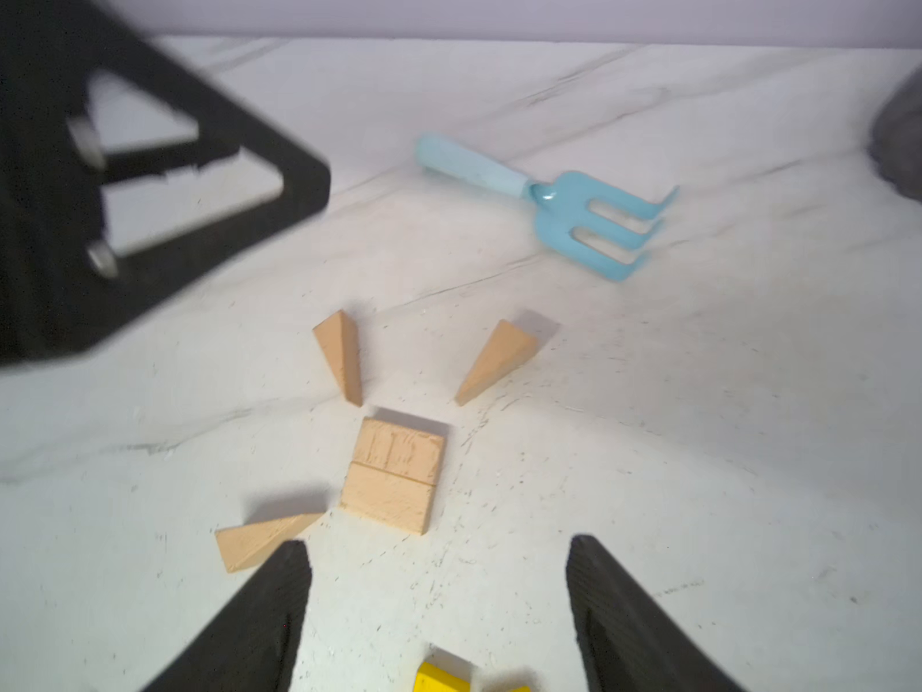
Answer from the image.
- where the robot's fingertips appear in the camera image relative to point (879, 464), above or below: Below.
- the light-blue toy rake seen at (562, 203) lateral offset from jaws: 0.101 metres to the right.
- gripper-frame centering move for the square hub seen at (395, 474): 0.028 metres to the left, 0.107 metres down.
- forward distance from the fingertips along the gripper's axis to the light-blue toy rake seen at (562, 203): 0.265 metres.
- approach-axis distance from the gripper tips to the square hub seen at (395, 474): 0.137 metres.
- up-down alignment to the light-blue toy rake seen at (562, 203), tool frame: 0.040 metres up.
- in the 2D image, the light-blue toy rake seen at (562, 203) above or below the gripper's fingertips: Above.
